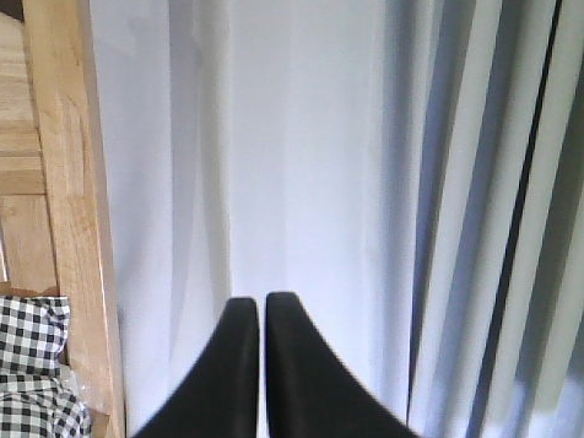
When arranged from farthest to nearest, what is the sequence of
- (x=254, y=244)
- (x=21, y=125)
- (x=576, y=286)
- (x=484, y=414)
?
(x=484, y=414)
(x=576, y=286)
(x=254, y=244)
(x=21, y=125)

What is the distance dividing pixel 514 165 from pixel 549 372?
43.3 centimetres

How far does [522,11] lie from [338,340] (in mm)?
550

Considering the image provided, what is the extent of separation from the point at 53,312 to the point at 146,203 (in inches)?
7.96

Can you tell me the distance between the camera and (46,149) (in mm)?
726

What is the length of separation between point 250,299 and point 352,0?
773mm

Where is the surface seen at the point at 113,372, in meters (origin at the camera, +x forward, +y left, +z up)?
(0.875, 0.255, -0.219)

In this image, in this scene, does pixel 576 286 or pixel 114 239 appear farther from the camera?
pixel 576 286

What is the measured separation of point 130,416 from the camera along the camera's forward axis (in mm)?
952

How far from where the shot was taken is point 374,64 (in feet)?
2.764

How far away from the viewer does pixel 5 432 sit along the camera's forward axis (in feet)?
2.140

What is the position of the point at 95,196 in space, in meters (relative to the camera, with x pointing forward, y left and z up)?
(0.757, 0.248, 0.028)

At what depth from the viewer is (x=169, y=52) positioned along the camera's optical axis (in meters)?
0.828

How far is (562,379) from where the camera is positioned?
1.206 m

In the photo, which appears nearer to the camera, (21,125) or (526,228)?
(21,125)

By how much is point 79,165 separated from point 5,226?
13.5cm

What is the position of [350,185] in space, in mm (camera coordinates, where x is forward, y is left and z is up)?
(894, -85, 49)

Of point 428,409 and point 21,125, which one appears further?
point 428,409

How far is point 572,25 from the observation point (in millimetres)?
853

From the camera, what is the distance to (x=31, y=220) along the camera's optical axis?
0.768m

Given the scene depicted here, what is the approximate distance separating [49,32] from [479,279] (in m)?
0.799

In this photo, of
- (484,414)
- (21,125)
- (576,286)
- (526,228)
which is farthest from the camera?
(484,414)

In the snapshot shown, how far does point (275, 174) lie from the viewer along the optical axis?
0.882m
